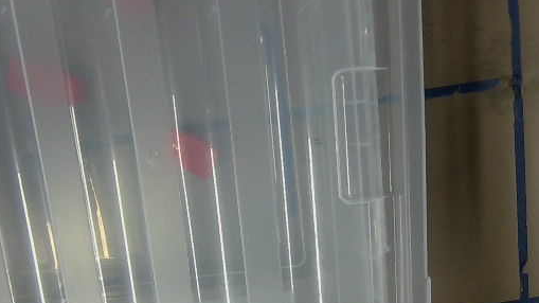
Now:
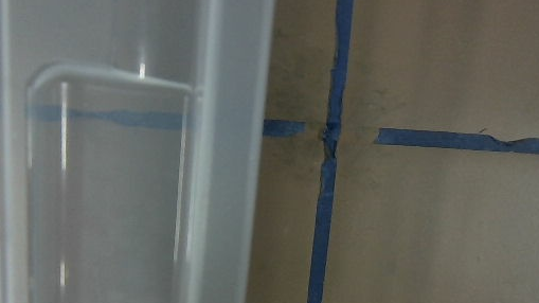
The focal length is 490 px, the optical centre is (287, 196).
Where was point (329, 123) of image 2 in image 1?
[514, 75]
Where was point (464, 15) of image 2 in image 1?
out of view
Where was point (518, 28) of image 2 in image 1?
out of view
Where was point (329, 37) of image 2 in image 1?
[507, 23]
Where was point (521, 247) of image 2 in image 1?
out of view
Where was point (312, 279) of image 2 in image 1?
[518, 177]
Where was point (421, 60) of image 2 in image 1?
out of view
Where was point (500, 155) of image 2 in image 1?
out of view
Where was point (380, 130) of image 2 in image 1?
out of view
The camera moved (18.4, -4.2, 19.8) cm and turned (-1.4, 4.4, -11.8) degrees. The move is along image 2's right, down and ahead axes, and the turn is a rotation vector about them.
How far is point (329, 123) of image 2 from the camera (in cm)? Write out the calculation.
Match in image 1: (514, 75)
Lens distortion: small
Corrected for the turn = (514, 75) rotated by (1.4, -4.4, 11.8) degrees = (491, 111)
Shift in x = 491 - 329 = 162 px
Pixels from centre = 491 - 287 = 204 px
Depth = (focal length × move right - pixels from centre × move ahead) / shift = (490 × 18.4 - 204 × 19.8) / 162 = (9016 - 4039.2) / 162 = 4976.8 / 162 = 30.7 cm
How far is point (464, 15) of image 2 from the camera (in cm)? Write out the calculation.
Match in image 1: out of view, so can't triangulate
Depth ≈ 29.3 cm
